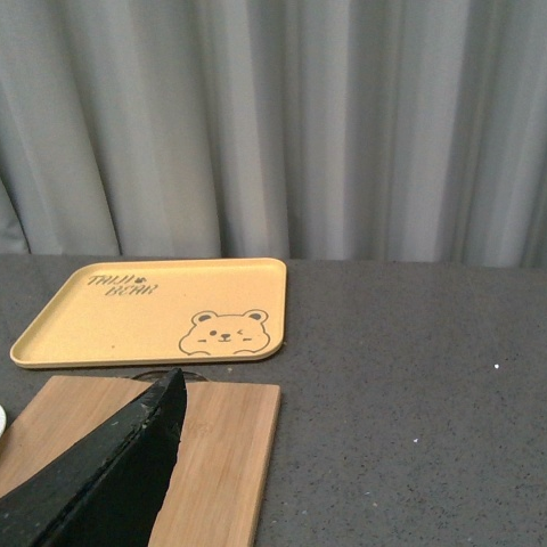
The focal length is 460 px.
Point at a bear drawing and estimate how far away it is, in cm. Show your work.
Pixel: (217, 335)
Opposite edges: (187, 334), (265, 332)
Apparent size = √((265 − 187)² + (334 − 332)²) = 78 px
Actual size ≈ 9.7 cm
Distance from the camera = focal length × actual size ÷ apparent size = 460 × 9.7 ÷ 78 = 57.2 cm
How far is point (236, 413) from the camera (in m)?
0.418
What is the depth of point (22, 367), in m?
0.509
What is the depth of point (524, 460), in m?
0.396
